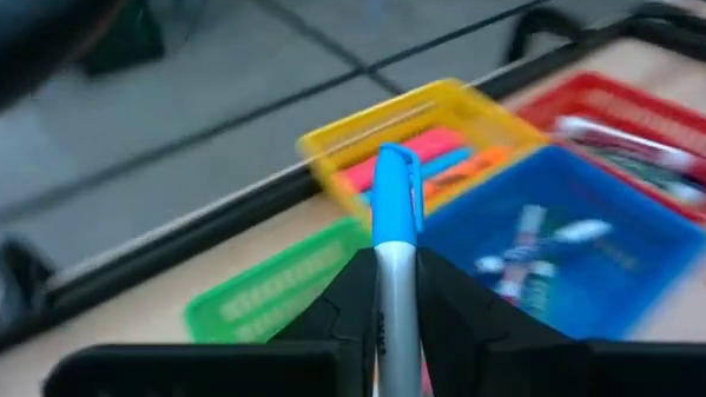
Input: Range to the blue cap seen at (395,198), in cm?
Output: 11.5 centimeters
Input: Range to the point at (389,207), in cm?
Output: 11.3 centimeters
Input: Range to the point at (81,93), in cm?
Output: 214.5 centimeters
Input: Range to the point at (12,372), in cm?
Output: 23.9 centimeters
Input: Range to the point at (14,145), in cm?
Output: 186.4 centimeters
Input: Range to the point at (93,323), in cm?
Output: 26.0 centimeters
